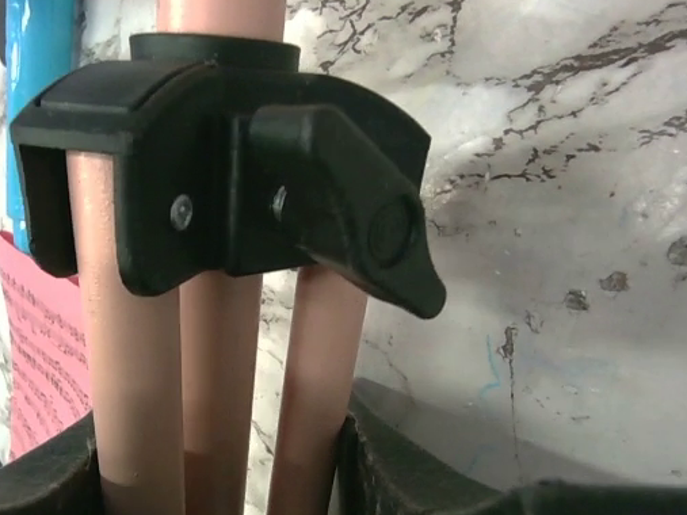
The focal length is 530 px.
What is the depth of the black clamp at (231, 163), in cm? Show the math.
Physical size ≈ 3.3 cm
Opposite edges: (223, 270), (242, 39)
Size in pixels = √((242 − 223)² + (270 − 39)²) = 232 px
Depth = focal length × physical size ÷ size in pixels = 530 × 3.3 ÷ 232 = 7.5 cm
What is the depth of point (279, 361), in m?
0.17
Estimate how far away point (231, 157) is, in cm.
7.3
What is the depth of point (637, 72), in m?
0.09
